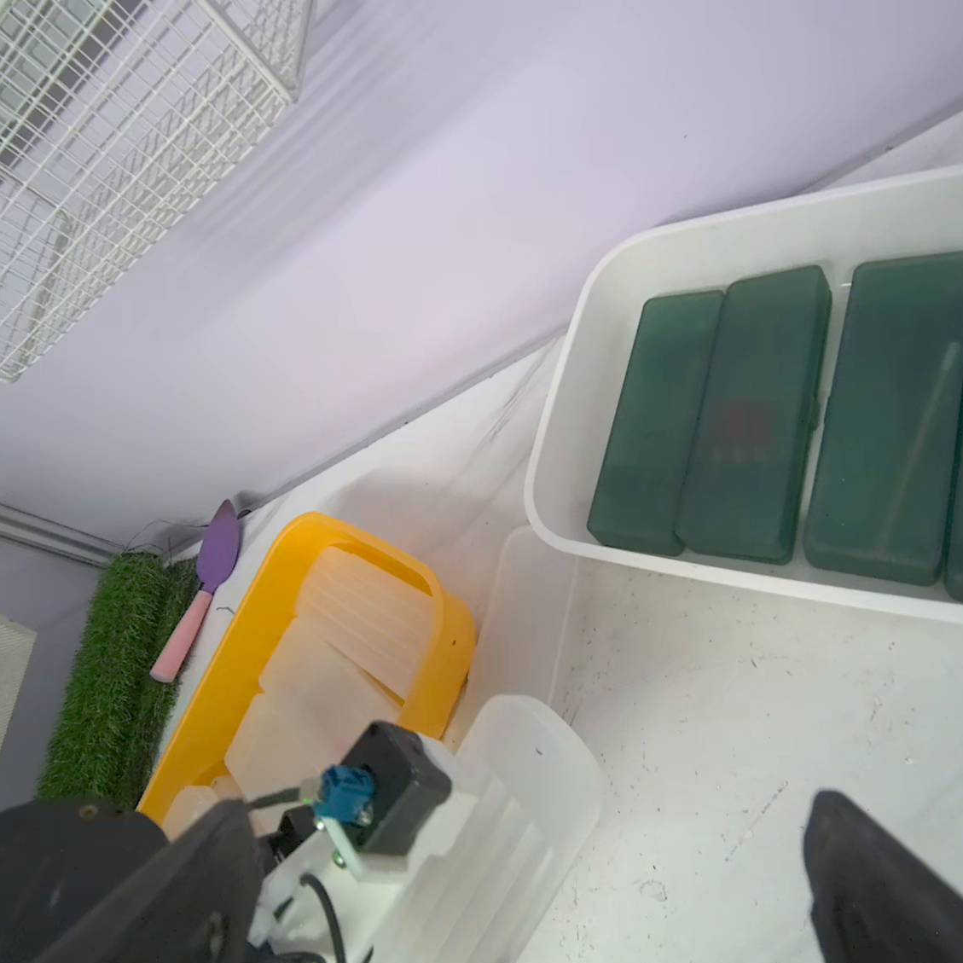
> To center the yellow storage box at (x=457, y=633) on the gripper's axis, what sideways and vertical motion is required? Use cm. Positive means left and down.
[5.2, 19.4]
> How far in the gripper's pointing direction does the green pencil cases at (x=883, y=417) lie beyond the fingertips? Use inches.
10.5
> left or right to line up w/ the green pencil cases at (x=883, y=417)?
right
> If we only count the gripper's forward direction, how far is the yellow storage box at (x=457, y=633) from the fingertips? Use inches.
11.4
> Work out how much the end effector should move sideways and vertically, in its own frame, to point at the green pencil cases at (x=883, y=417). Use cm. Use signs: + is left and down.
[-21.3, 2.4]
